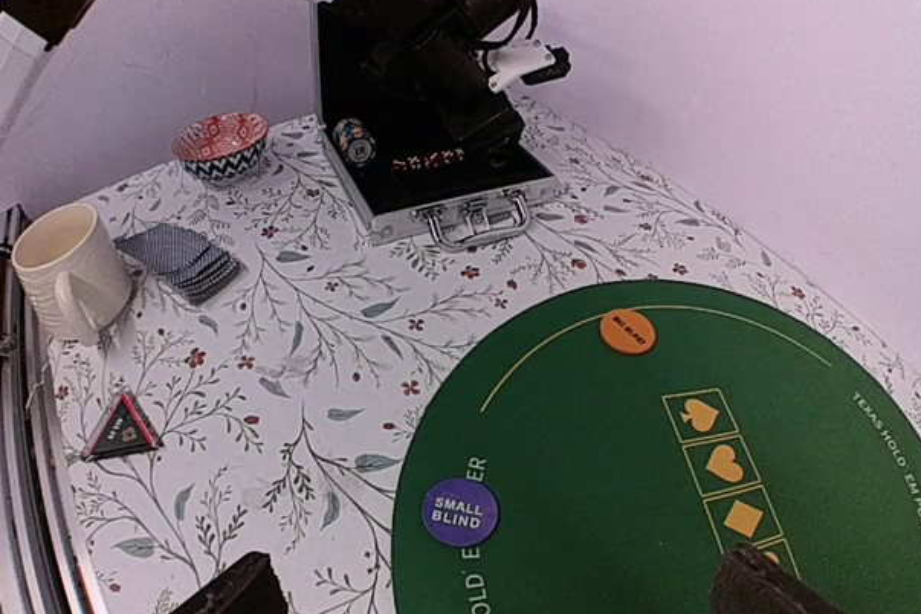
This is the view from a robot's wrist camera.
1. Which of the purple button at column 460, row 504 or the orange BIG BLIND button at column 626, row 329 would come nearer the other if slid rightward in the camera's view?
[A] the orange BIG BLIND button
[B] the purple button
[B] the purple button
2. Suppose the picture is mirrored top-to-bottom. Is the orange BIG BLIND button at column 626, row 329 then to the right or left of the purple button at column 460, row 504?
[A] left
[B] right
[B] right
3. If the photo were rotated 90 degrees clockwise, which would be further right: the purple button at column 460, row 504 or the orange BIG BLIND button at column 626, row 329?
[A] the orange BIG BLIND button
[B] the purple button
[A] the orange BIG BLIND button
